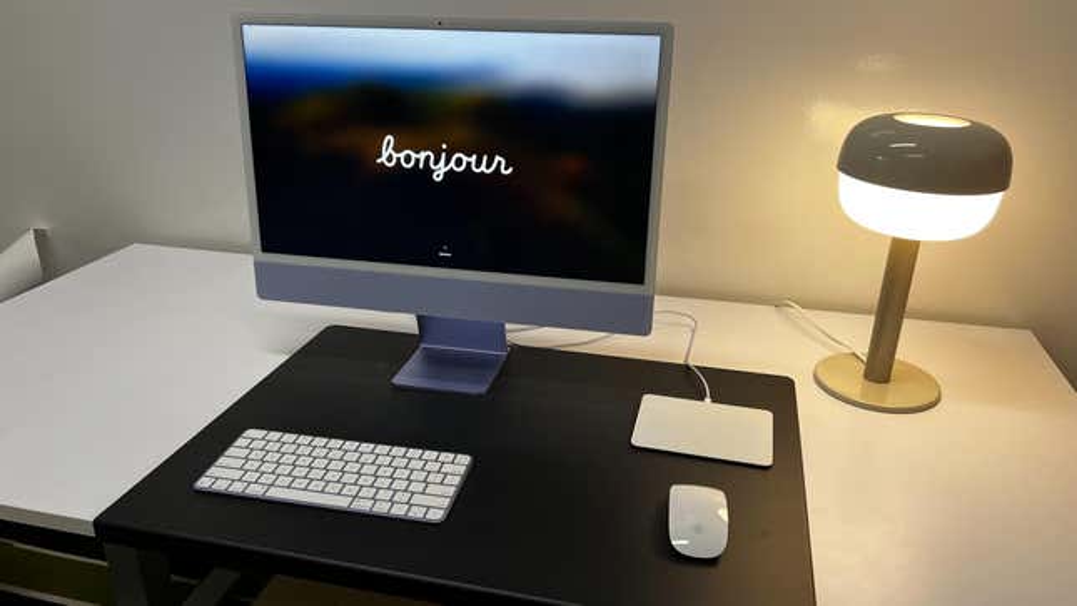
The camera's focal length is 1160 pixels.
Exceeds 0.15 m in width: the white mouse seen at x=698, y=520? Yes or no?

No

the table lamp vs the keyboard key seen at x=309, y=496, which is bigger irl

The table lamp

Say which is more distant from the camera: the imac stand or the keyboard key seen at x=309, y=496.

The imac stand

